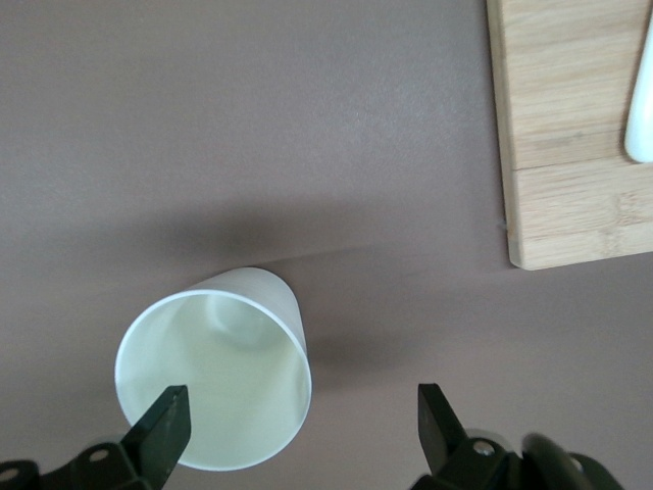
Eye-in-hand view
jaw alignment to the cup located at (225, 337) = 4.7 centimetres left and 0.1 centimetres up.
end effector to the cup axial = 6.1 centimetres.
